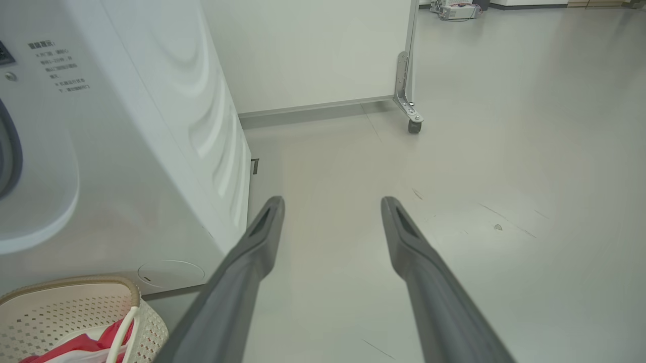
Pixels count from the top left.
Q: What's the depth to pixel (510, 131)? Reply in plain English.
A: About 83.5 cm from the camera.
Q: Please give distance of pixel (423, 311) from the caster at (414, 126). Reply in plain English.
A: Close to 86.9 cm.
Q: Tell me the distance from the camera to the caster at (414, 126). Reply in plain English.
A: Close to 85.2 cm.
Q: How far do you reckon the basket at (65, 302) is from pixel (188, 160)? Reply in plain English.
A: Around 34.2 cm.
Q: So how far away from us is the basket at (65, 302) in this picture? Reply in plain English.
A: Roughly 39.3 cm.
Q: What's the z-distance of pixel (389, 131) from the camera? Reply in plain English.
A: About 88.9 cm.
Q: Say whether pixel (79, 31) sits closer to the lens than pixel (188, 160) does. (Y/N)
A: Y
